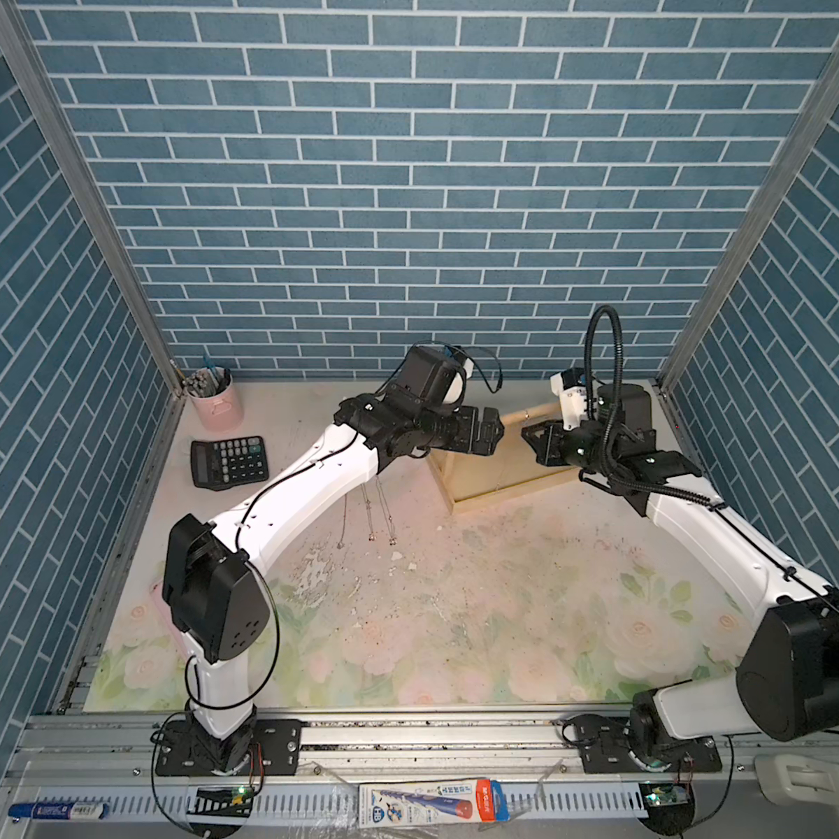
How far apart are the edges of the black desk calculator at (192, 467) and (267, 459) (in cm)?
15.0
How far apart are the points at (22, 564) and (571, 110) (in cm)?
108.8
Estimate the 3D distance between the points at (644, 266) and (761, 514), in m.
0.524
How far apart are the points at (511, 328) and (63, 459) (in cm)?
89.6
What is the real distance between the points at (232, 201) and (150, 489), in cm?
59.3
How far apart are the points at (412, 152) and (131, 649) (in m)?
0.943
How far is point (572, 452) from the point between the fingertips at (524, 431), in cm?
12.6
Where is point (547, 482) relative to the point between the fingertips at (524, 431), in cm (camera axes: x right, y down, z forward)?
8.5, 10.1, 16.7
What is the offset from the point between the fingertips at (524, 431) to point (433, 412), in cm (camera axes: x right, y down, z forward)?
-16.0, -2.7, -17.9
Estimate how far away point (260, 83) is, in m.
0.786
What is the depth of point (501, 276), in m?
1.046
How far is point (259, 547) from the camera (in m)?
0.473
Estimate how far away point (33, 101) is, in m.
0.777
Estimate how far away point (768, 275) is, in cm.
94.6
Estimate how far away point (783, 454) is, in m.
0.900
